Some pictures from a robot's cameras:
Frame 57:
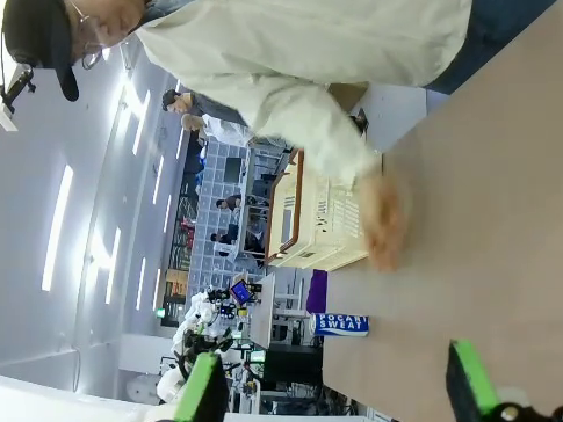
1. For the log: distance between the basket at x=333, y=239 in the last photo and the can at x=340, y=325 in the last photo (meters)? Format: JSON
{"answer_m": 0.22}
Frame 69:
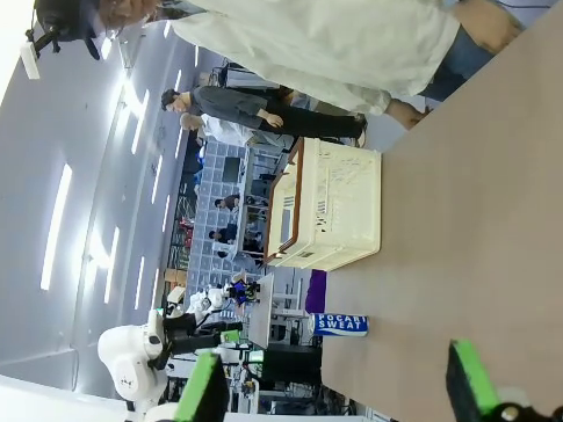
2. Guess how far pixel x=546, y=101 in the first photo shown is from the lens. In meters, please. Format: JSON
{"answer_m": 0.46}
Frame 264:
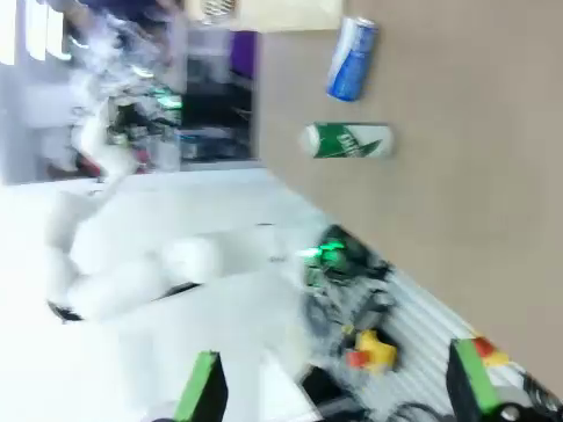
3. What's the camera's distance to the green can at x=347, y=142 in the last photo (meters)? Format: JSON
{"answer_m": 0.58}
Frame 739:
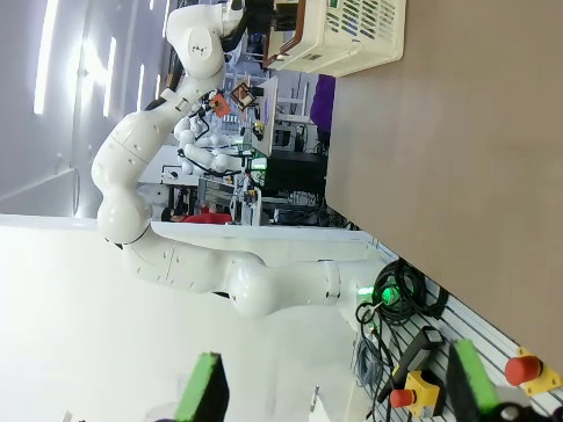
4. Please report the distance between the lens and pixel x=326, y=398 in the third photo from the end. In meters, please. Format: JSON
{"answer_m": 3.49}
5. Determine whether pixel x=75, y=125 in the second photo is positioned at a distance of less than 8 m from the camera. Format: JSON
{"answer": true}
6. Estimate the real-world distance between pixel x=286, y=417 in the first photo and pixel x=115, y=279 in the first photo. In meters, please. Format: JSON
{"answer_m": 3.73}
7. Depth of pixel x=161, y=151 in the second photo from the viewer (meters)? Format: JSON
{"answer_m": 6.04}
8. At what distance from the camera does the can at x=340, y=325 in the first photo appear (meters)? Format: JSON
{"answer_m": 0.96}
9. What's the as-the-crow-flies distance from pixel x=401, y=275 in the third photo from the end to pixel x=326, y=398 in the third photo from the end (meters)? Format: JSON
{"answer_m": 3.08}
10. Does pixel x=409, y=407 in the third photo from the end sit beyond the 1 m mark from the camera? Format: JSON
{"answer": false}
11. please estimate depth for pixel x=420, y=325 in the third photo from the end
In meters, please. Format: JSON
{"answer_m": 0.71}
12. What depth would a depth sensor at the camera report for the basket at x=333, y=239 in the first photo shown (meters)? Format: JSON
{"answer_m": 0.91}
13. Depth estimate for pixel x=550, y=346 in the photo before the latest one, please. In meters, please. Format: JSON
{"answer_m": 0.38}
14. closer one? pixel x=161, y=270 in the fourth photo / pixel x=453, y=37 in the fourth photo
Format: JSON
{"answer": "pixel x=453, y=37 in the fourth photo"}
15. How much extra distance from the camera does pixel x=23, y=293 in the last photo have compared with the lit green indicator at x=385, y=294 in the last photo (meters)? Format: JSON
{"answer_m": 0.76}
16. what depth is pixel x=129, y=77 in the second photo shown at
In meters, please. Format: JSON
{"answer_m": 4.46}
